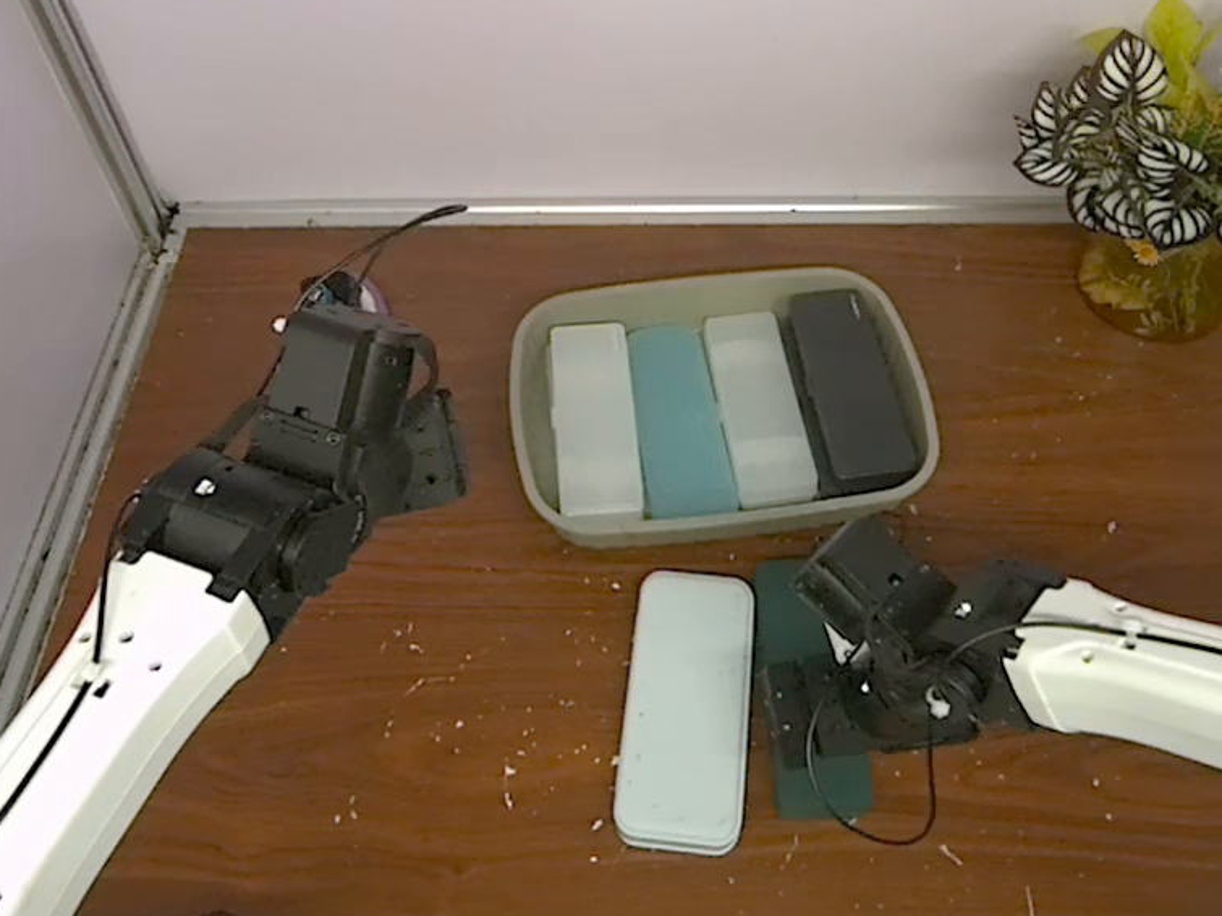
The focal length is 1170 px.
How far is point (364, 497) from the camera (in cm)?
59.7
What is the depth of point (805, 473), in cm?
100.1
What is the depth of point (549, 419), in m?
1.009
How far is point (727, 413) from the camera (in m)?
1.047
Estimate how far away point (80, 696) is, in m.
0.460
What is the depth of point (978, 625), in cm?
61.9
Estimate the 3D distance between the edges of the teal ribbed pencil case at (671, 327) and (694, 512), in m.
0.182
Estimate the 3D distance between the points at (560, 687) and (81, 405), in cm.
57.6
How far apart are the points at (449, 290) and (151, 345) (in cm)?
29.3
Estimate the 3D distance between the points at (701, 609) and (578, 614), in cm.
10.5
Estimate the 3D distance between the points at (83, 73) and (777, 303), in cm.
68.3
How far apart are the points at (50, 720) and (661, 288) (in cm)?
71.7
